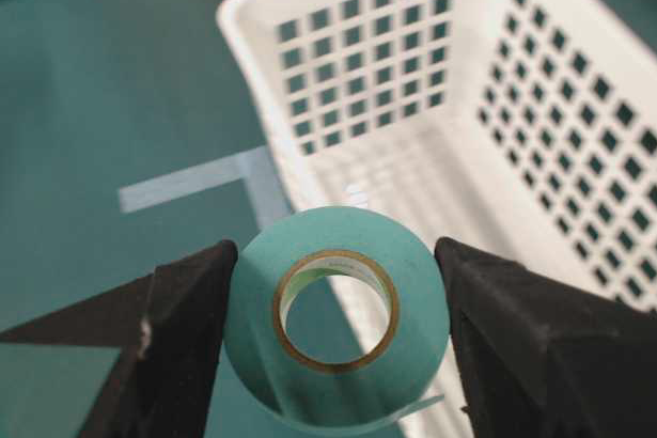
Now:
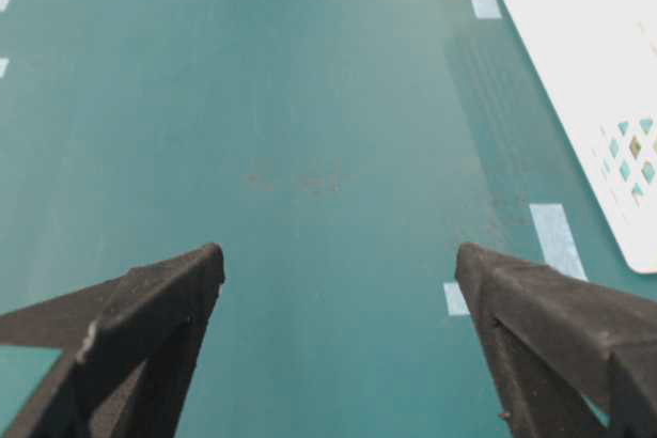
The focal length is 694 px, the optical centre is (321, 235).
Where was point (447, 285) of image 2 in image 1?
out of view
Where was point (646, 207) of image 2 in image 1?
out of view
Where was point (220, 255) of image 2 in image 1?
on the gripper
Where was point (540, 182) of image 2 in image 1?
out of view
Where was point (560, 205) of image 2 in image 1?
out of view
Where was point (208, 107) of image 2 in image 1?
out of view
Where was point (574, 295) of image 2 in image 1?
on the gripper
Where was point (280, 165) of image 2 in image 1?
out of view
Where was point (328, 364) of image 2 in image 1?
out of view
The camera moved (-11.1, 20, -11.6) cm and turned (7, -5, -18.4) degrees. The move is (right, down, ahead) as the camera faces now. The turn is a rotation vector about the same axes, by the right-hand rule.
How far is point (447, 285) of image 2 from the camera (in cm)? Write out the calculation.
In image 1: out of view, so can't triangulate
Depth by eye ≈ 33.3 cm
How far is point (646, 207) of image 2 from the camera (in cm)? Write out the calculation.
In image 1: out of view, so can't triangulate
Depth by eye ≈ 32.3 cm
